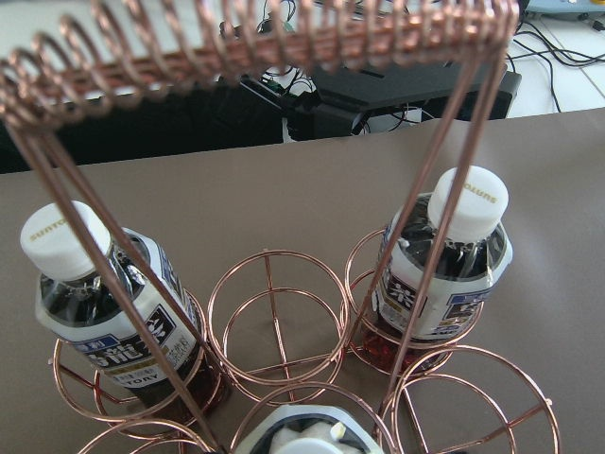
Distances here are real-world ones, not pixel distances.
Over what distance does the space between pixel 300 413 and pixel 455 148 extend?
398mm

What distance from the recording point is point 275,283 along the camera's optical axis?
0.404 metres

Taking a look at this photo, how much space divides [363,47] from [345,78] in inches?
18.14

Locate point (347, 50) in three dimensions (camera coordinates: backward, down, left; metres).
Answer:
(-0.084, -0.034, -0.008)

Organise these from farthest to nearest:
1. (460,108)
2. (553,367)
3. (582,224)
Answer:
(460,108) → (582,224) → (553,367)

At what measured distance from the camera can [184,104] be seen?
49.4 cm

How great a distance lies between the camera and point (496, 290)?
396 millimetres

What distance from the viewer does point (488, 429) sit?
1.086ft

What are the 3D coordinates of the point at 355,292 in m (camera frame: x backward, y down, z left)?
(-0.394, 0.057, -0.047)

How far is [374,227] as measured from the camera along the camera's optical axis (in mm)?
436

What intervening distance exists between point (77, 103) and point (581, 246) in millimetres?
463

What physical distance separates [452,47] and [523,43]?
33.09 inches

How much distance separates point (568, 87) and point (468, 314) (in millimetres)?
653

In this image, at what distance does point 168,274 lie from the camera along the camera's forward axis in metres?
0.219

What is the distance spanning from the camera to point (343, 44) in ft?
0.273

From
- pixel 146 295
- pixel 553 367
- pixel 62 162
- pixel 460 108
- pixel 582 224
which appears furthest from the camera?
pixel 460 108

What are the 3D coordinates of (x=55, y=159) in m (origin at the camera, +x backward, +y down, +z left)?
(-0.104, -0.017, 0.059)

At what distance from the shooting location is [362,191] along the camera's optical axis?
0.462m

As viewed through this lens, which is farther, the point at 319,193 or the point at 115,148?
the point at 115,148

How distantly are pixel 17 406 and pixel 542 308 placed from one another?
1.450ft

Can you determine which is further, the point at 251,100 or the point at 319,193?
the point at 251,100

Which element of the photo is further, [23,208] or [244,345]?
[23,208]

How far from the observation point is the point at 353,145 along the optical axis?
1.636 ft
